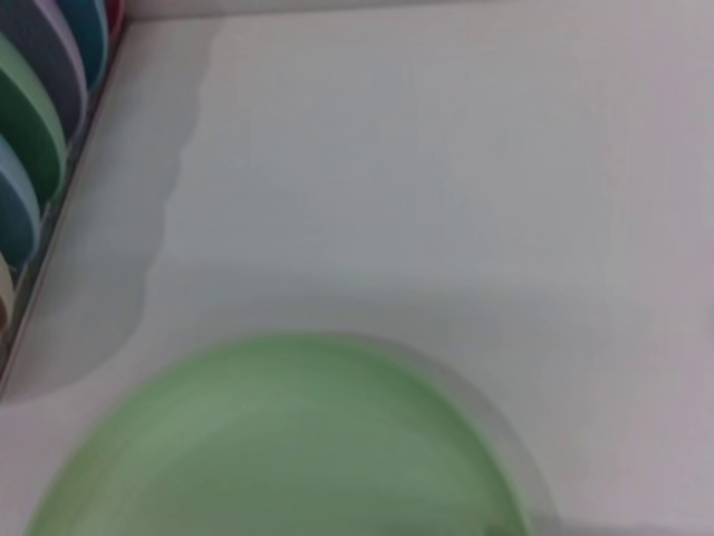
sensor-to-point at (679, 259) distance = 29.3 centimetres
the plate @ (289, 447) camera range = 28.9 centimetres
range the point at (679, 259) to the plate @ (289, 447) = 18.6 centimetres
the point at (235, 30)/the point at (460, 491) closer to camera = the point at (460, 491)
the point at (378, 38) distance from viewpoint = 37.1 centimetres
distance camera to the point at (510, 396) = 29.0 centimetres
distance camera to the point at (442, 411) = 27.7 centimetres
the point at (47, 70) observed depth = 30.5 centimetres
